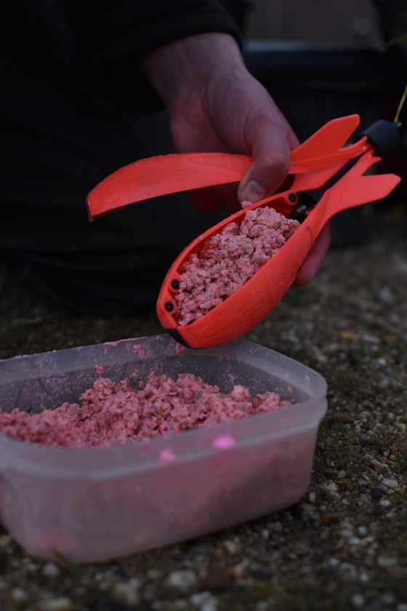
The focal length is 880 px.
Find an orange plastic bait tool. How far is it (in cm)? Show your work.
Pixel: (302, 202)
Opposite edges: (163, 283), (396, 145)
Apparent size = sqrt((396 - 163)^2 + (283 - 145)^2) = 271 px
Actual size ≈ 17.0 cm
Depth = focal length * actual size / apparent size = 880 * 17.0 / 271 = 55.2 cm
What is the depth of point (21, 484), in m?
0.445
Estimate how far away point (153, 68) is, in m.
0.694
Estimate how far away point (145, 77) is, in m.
0.715
